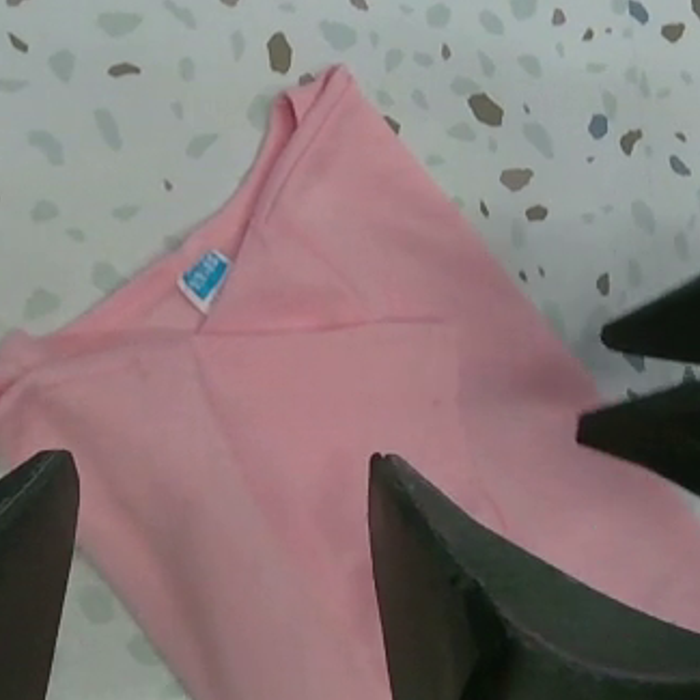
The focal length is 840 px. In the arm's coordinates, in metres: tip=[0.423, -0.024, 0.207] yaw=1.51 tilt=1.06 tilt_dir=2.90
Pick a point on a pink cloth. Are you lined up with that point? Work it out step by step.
Pink cloth: pixel (365, 332)
Going straight down, the gripper lands at: (86, 478)
Error right in the picture ≈ 0.122 m
Error up in the picture ≈ 0.067 m
Picture right, in the arm's axes = (cos(yaw), sin(yaw)) = (cos(1.51), sin(1.51)) = (0.061, 0.998)
Picture up, in the arm's axes = (-sin(yaw), cos(yaw)) = (-0.998, 0.061)
Move = error right × picture right + error up × picture up = 0.122 × (0.061, 0.998) + 0.067 × (-0.998, 0.061) = (-0.059, 0.126) m
Target = tip + move = (0.423, -0.024) + (-0.059, 0.126) = (0.364, 0.102) m
Length of the move = √((-0.059)² + 0.126²) = 0.139 m
Lined up (within 0.02 m)? 0.139 ≥ 0.02, so no
